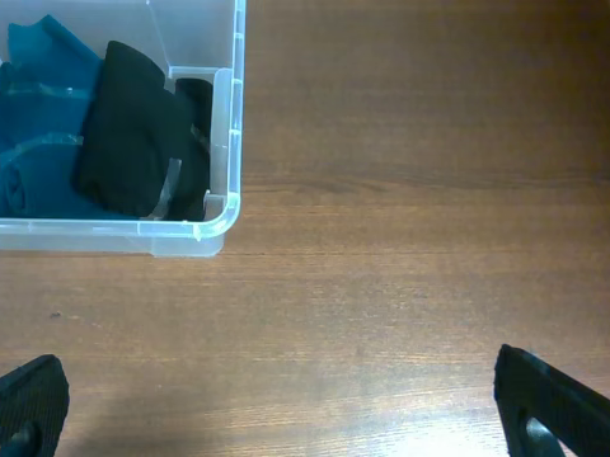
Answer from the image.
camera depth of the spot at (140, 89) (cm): 38
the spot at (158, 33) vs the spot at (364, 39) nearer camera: spot at (158, 33)
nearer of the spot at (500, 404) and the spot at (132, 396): spot at (500, 404)
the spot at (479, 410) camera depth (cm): 42
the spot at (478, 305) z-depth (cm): 46
